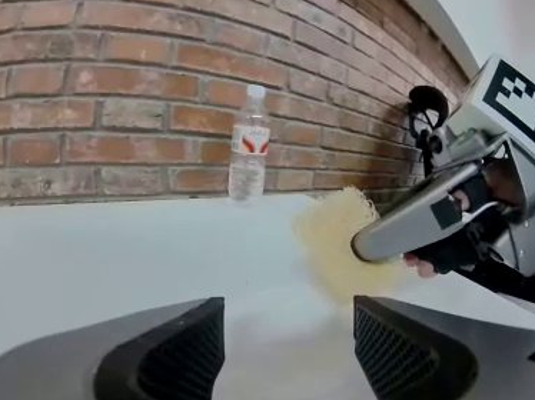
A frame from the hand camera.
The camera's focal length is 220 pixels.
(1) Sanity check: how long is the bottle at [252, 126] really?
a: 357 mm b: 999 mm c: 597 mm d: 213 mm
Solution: d
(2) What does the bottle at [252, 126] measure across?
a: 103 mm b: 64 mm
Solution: b
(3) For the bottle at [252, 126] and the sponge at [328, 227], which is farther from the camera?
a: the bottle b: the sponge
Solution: a
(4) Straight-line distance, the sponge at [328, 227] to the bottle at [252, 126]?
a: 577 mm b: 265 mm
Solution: b
